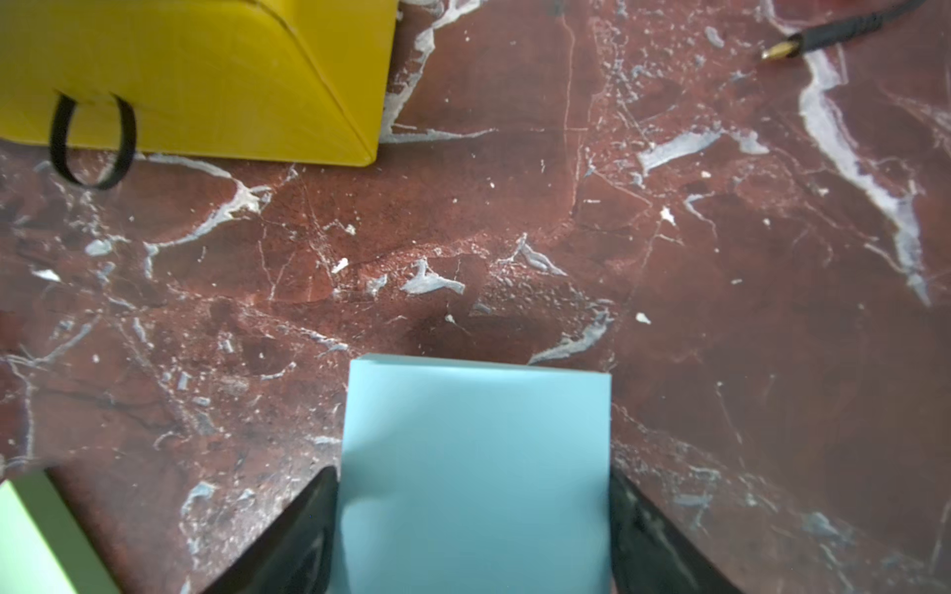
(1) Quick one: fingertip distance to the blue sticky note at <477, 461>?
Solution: around 1.2 centimeters
